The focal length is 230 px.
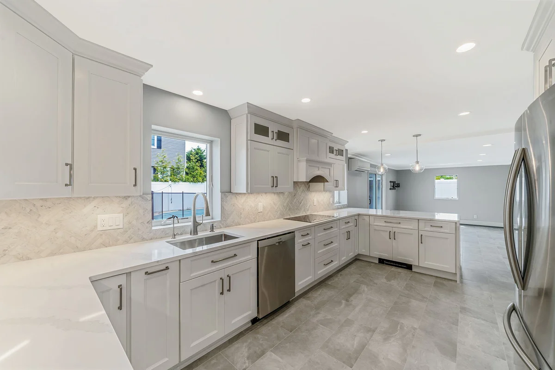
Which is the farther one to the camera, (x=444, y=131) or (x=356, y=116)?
(x=444, y=131)

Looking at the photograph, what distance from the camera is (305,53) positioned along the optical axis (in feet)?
5.74

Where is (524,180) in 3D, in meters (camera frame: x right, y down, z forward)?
(1.02, -0.02, 0.93)

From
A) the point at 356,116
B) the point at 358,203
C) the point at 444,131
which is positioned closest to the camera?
the point at 356,116

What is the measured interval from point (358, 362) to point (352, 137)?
12.2ft

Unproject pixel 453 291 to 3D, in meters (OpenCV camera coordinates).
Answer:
(2.44, 1.47, 3.13)

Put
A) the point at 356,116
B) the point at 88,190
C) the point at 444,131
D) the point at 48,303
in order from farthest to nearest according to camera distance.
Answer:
1. the point at 444,131
2. the point at 356,116
3. the point at 88,190
4. the point at 48,303

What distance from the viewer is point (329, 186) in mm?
4395

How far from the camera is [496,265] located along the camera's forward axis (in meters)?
4.14

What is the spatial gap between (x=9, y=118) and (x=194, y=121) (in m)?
1.54

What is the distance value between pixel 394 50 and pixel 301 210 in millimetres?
2920

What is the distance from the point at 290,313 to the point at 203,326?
1071mm

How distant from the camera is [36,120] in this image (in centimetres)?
128

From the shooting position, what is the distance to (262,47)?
1661mm

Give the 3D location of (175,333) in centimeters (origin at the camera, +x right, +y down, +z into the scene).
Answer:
(-77, 113, 171)

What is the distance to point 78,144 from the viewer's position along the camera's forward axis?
1.53 m

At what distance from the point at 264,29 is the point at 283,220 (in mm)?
2544

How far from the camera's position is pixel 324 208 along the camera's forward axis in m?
4.86

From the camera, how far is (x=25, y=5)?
1184 mm

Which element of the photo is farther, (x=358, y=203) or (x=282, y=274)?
(x=358, y=203)

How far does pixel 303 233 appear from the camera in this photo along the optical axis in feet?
9.80

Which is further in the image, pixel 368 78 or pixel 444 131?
pixel 444 131

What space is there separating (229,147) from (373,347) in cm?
262
